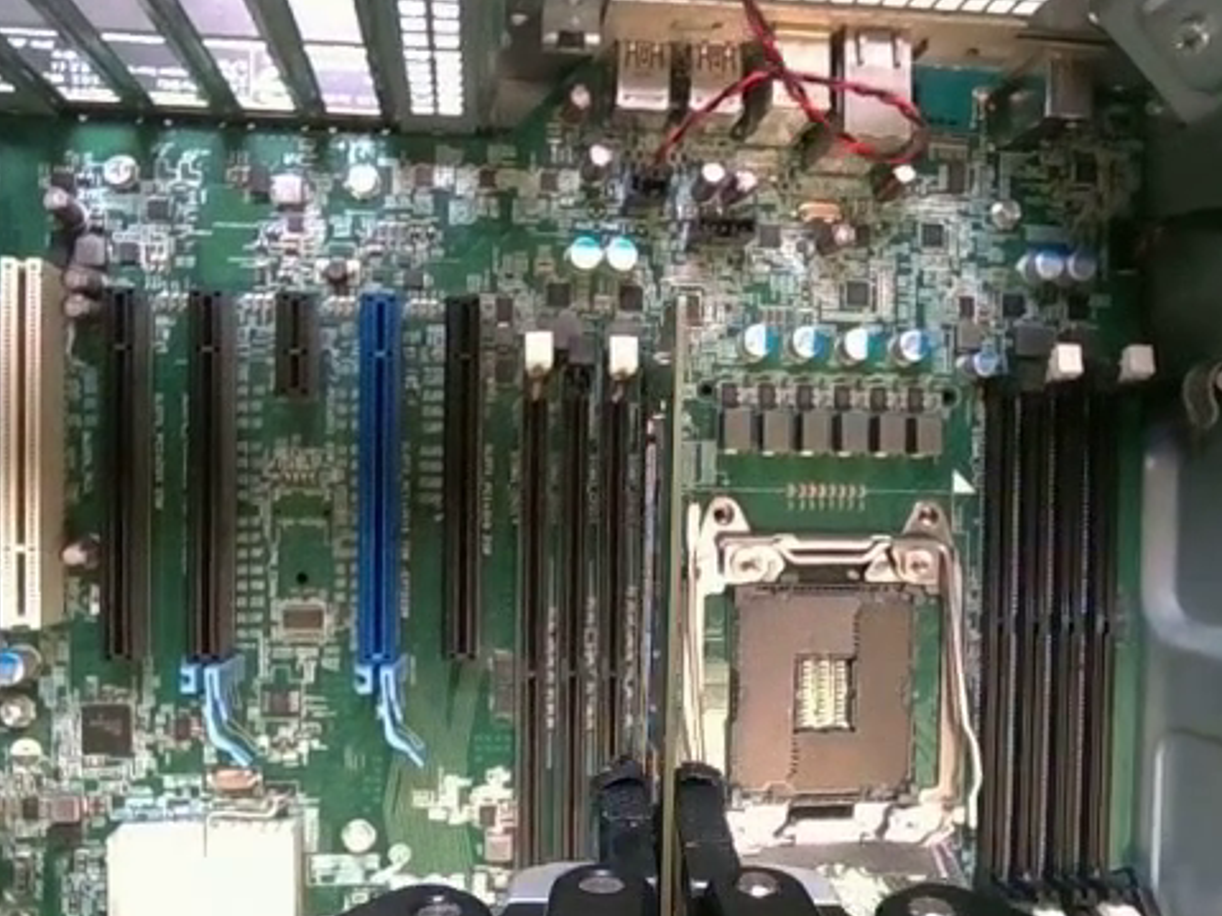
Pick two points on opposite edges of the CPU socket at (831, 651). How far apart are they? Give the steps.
Physical size ≈ 7.1 cm
Endpoints: (828, 803), (835, 535)
Size in the image = √((835 - 828)² + (803 - 535)²) = 268 px
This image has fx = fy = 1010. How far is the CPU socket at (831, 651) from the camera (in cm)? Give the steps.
Depth = focal length · physical size / size in the image = 1010 · 7.1 / 268 = 26.8 cm
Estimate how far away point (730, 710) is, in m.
0.264
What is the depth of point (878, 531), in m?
0.268
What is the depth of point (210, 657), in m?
0.241
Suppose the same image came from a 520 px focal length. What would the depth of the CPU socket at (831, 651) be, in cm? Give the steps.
Depth = focal length · physical size / size in the image = 520 · 7.1 / 268 = 13.8 cm
